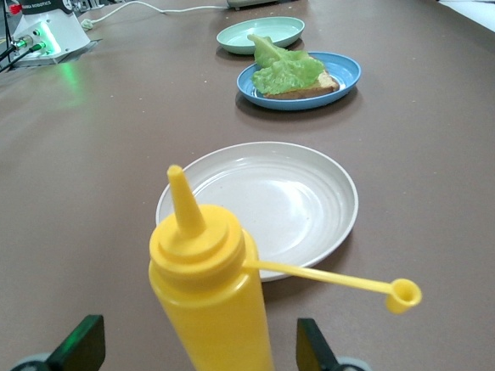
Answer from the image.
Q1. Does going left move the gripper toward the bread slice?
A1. no

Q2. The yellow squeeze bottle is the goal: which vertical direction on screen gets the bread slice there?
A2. down

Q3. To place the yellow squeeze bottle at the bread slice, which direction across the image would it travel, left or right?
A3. right

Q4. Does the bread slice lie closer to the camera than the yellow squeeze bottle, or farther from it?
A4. farther

